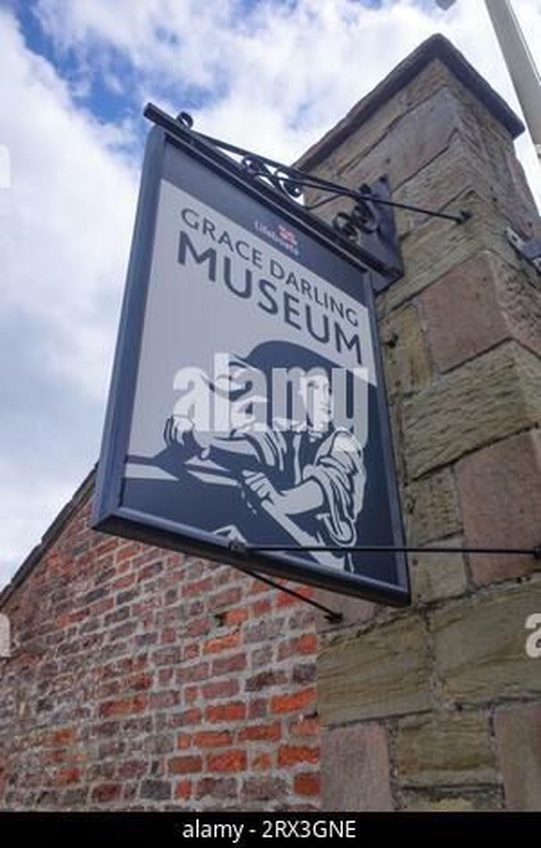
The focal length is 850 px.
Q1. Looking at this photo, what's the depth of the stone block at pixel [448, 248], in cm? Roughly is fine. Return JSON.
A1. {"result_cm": 248}

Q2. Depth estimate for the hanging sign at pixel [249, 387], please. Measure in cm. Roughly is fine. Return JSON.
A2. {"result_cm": 192}

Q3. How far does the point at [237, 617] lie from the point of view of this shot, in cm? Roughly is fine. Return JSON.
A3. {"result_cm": 304}

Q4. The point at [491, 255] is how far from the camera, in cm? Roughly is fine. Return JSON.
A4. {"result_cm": 237}

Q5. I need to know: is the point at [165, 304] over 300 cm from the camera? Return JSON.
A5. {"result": false}

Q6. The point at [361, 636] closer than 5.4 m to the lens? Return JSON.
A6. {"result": true}

